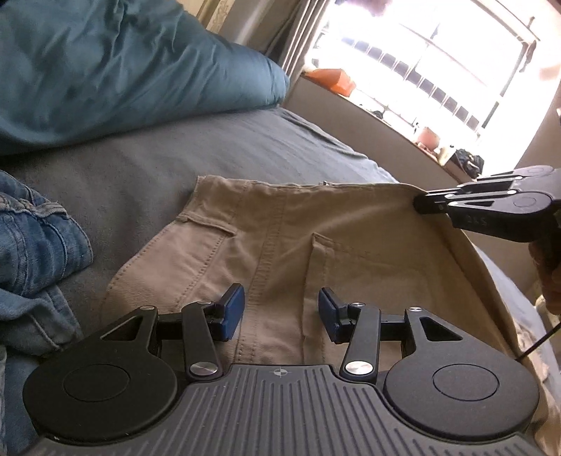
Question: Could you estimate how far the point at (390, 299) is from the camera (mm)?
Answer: 158 millimeters

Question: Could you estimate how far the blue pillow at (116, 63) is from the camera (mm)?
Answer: 197 millimeters

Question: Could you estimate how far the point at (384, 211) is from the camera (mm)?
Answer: 193 millimeters

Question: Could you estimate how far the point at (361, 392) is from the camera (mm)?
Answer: 51 millimeters

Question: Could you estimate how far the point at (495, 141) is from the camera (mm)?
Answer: 1370 millimeters

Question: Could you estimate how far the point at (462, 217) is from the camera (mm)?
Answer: 152 millimeters

